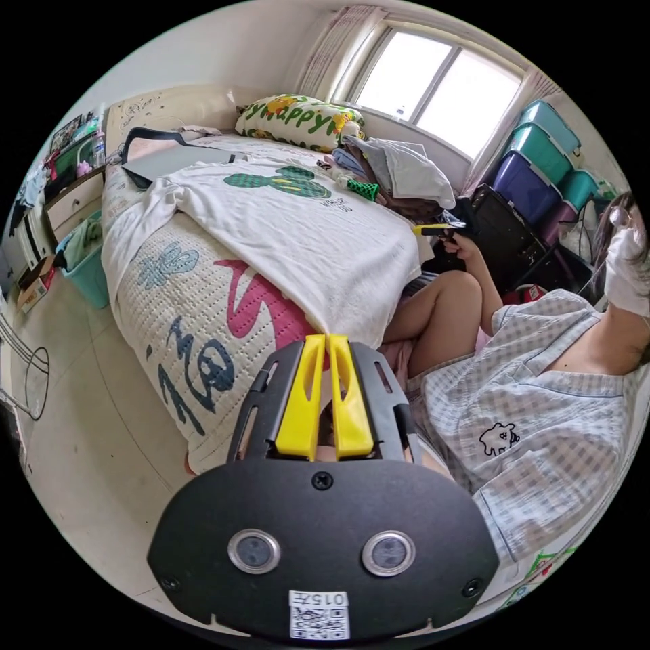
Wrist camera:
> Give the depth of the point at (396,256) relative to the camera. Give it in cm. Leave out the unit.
31.5
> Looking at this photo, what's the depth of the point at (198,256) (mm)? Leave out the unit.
184
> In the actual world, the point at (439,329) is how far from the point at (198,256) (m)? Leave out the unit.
0.526
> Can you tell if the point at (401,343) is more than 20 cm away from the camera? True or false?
true
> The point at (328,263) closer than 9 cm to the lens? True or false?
false
